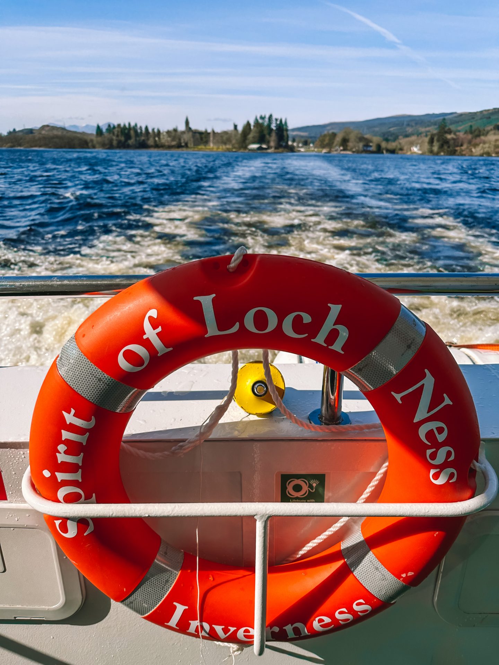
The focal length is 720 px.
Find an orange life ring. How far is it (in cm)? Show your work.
Position in the image: (282, 324)
Edge pixels: (33, 434), (478, 444)
Size in the image = √((478 - 33)² + (444 - 434)²) = 445 px
Physical size ≈ 76.8 cm
Depth = focal length × physical size / size in the image = 720 × 76.8 / 445 = 124.3 cm
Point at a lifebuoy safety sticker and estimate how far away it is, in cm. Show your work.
Position in the image: (302, 487)
Edge pixels: (279, 487), (325, 487)
Size in the image = 325 - 279 = 46 px
Physical size ≈ 8.8 cm
Depth = focal length × physical size / size in the image = 720 × 8.8 / 46 = 137.7 cm
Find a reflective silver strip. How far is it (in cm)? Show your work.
Position in the image: (95, 381)
Edge pixels: (59, 355), (133, 408)
Size in the image = √((133 - 59)² + (408 - 355)²) = 91 px
Physical size ≈ 15.5 cm
Depth = focal length × physical size / size in the image = 720 × 15.5 / 91 = 122.6 cm
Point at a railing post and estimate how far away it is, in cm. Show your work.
Position in the image: (261, 582)
Edge pixels: (259, 654), (262, 516)
Size in the image = √((262 - 259)² + (654 - 516)²) = 138 px
Physical size ≈ 24.4 cm
Depth = focal length × physical size / size in the image = 720 × 24.4 / 138 = 127.3 cm
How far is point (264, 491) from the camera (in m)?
1.40
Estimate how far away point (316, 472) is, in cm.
138.3
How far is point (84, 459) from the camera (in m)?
1.27
